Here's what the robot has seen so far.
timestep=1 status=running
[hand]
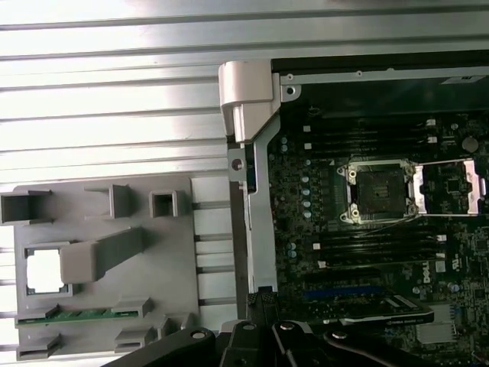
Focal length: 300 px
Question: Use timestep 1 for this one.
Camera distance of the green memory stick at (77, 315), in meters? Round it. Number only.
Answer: 0.35

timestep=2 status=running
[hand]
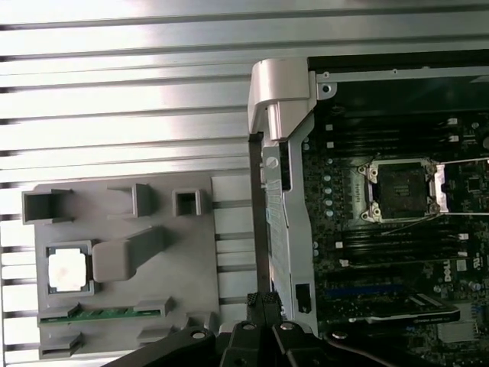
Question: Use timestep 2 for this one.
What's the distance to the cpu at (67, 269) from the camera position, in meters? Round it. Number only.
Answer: 0.35

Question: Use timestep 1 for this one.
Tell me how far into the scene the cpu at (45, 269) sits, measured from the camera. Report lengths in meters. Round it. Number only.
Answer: 0.35

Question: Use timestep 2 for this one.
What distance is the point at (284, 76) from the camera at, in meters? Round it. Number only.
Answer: 0.21

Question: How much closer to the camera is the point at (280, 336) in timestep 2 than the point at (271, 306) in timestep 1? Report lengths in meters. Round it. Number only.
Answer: 0.04

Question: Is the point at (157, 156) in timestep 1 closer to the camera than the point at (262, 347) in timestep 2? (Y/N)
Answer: N

